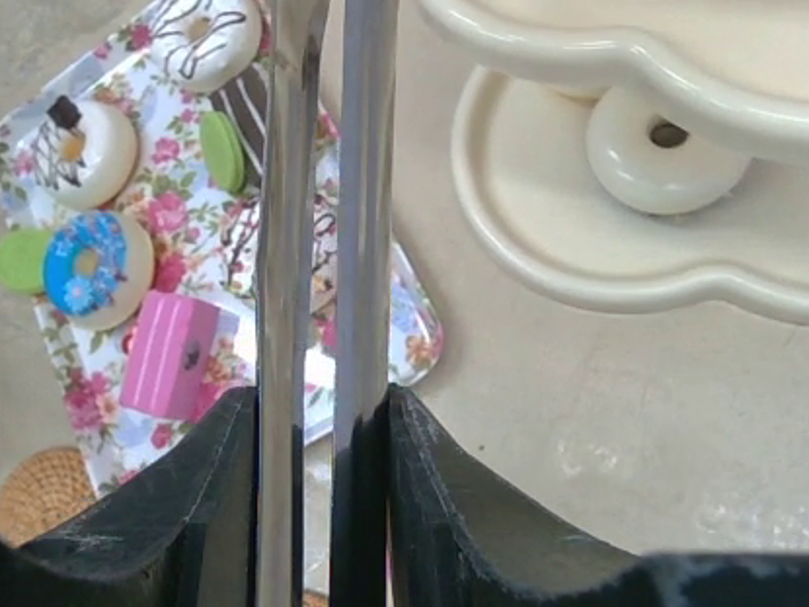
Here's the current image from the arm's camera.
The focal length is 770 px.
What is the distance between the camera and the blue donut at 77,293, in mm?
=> about 427 mm
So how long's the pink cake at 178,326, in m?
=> about 0.065 m
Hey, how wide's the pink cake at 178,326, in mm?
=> about 41 mm
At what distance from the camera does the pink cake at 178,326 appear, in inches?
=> about 16.0 in
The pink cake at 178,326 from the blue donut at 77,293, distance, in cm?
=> about 6.6 cm
